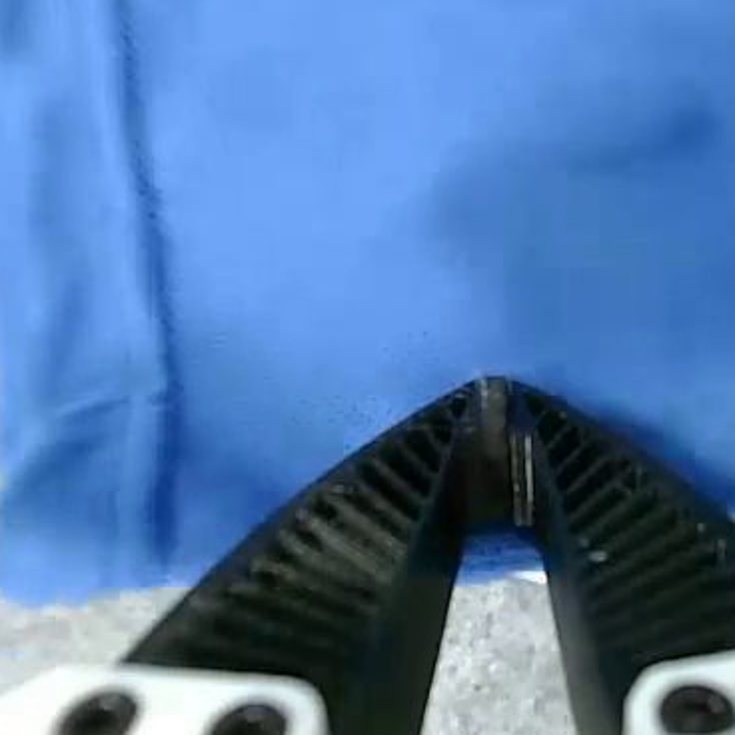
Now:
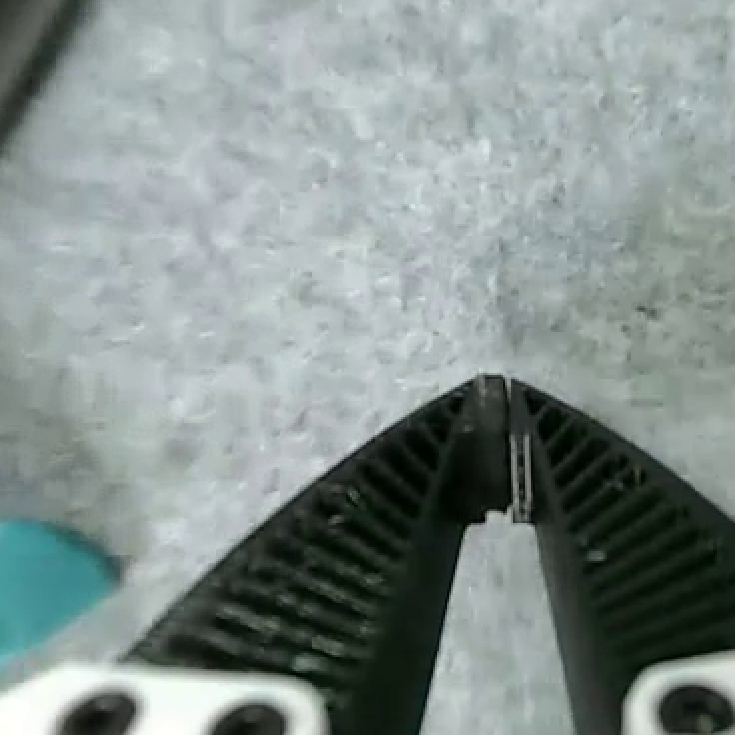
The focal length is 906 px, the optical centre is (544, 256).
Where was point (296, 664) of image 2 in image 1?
on the gripper
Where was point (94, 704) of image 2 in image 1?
on the gripper
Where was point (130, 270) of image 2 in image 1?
out of view
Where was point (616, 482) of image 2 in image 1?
on the gripper
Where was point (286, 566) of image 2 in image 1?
on the gripper
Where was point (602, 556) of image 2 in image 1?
on the gripper
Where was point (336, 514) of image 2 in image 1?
on the gripper
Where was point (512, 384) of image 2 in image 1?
on the gripper
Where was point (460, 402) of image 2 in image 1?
on the gripper
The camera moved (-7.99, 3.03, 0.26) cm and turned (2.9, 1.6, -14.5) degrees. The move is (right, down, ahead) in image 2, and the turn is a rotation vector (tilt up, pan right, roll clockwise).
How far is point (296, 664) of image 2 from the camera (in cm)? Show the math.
Match in image 1: it moves with the camera, so can't triangulate
Estimated depth ≈ 7.8 cm
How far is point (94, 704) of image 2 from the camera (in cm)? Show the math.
Match in image 1: it moves with the camera, so can't triangulate
Estimated depth ≈ 7.1 cm
